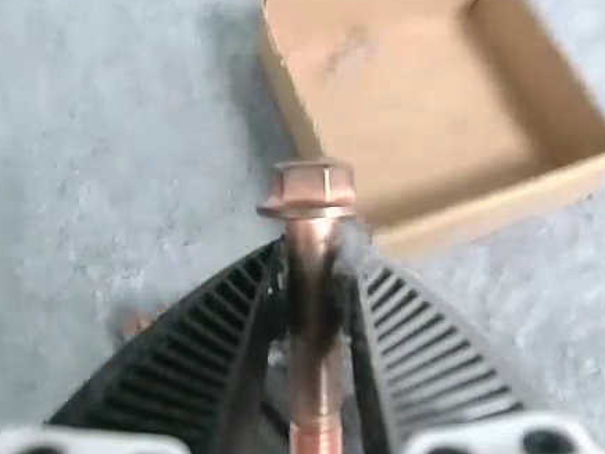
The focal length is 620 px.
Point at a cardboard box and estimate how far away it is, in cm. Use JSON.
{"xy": [419, 72], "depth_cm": 39.8}
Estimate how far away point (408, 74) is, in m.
0.396
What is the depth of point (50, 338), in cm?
29.0
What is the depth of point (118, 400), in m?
0.085
